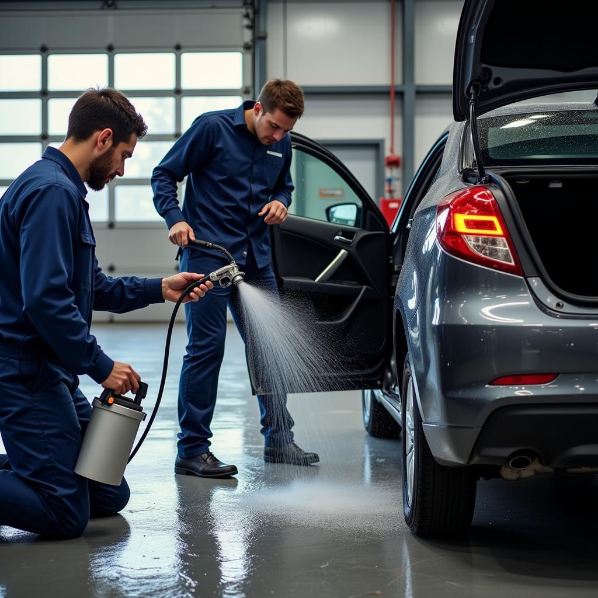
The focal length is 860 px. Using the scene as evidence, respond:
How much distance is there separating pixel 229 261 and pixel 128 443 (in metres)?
1.25

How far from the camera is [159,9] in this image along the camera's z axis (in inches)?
578

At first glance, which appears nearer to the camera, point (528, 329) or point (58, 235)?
point (528, 329)

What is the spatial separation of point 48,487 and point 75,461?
4.9 inches

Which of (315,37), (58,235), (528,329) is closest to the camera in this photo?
(528,329)

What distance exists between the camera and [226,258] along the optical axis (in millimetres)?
4031

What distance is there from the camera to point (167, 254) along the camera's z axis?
14.8 metres

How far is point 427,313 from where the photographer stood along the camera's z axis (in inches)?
99.9

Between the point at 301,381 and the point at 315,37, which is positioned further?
the point at 315,37

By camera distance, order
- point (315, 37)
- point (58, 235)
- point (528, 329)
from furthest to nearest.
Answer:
point (315, 37) → point (58, 235) → point (528, 329)

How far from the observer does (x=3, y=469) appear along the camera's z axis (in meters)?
3.00

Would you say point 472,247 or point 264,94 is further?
point 264,94

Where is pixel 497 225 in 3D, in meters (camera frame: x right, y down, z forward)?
(0.56, -0.21, 2.44)

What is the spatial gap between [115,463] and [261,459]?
1419 mm

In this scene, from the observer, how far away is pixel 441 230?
2.55m

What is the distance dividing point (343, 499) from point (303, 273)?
134cm

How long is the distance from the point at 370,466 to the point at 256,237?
4.08ft

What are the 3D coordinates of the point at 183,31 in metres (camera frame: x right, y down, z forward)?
(-1.96, -4.54, 14.59)

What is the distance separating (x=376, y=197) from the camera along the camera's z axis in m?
14.9

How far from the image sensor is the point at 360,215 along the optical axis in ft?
14.6

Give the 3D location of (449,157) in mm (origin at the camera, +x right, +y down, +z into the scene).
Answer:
(545, -509, 3107)

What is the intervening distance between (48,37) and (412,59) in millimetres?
6162

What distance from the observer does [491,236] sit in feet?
8.01
